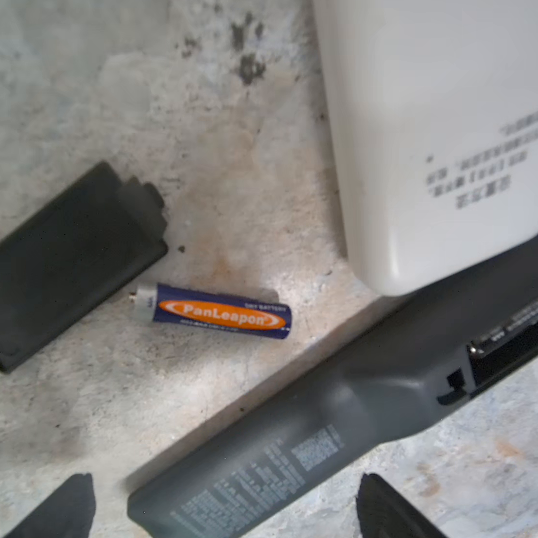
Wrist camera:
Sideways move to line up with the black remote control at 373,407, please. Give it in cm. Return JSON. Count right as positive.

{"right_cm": 4.7}

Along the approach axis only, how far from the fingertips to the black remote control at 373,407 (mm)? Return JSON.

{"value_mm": 17}

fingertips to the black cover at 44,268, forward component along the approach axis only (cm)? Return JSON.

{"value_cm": 1.1}

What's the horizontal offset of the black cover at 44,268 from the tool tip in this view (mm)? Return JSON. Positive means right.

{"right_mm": -42}

